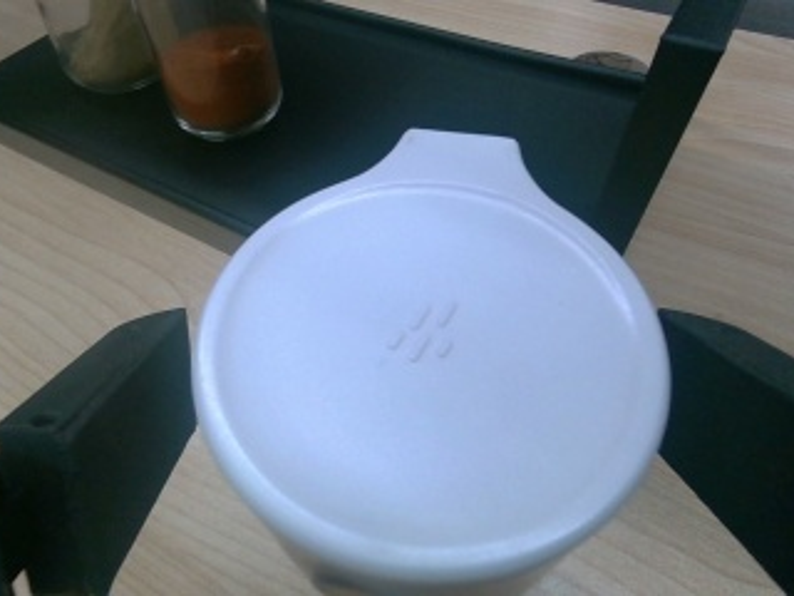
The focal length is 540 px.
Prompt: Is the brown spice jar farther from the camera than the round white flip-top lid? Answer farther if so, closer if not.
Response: farther

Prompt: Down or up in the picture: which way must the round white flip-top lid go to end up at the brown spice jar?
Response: up

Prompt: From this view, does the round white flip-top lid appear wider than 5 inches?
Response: no

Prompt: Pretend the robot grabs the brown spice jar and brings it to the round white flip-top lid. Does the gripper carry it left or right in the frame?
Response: right

